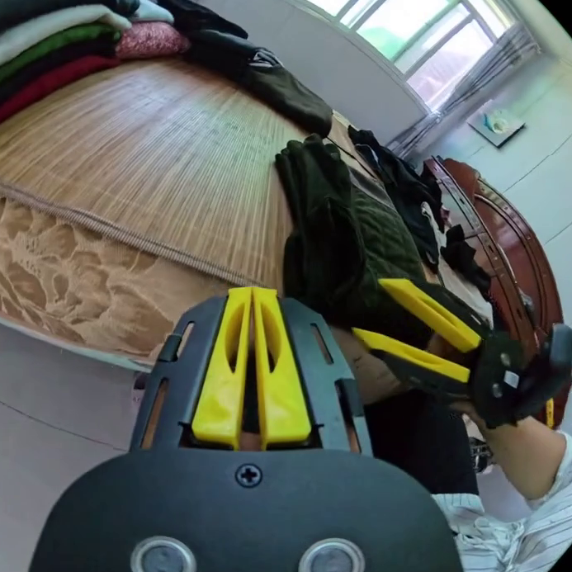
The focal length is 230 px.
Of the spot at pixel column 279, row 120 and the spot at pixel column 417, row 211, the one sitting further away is the spot at pixel column 417, row 211.
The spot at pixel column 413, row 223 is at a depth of 0.94 m.
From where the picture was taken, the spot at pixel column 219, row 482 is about 0.04 m away.
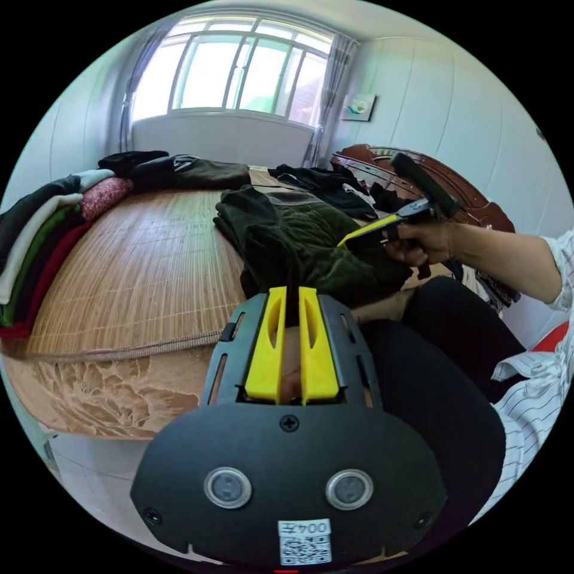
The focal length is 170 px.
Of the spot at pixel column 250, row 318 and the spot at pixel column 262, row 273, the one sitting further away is the spot at pixel column 262, row 273.
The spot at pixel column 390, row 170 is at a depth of 1.47 m.
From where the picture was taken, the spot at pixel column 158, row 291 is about 0.22 m away.
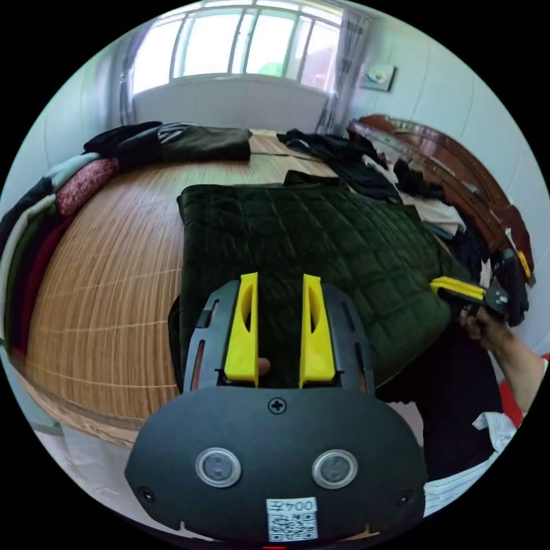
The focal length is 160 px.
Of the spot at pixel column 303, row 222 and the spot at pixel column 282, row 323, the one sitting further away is the spot at pixel column 303, row 222.
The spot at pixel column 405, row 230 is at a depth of 0.34 m.
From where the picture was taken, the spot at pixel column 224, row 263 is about 0.18 m away.
